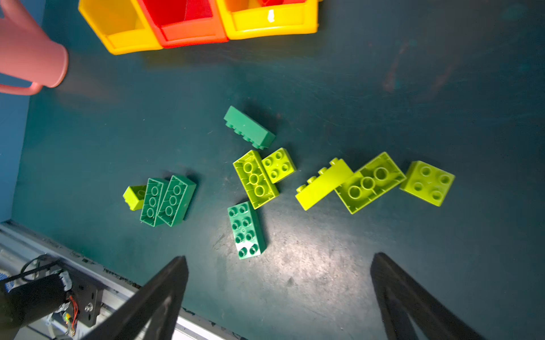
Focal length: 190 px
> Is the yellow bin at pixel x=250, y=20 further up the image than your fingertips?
Yes.
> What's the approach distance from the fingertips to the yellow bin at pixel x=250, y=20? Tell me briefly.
Still 8.8 inches.
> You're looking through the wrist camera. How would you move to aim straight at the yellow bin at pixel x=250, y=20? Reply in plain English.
Needs 1.3 inches left and 5.2 inches up to point at the yellow bin at pixel x=250, y=20.
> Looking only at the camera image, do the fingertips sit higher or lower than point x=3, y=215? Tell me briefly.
In the camera image, the fingertips appear lower than point x=3, y=215.
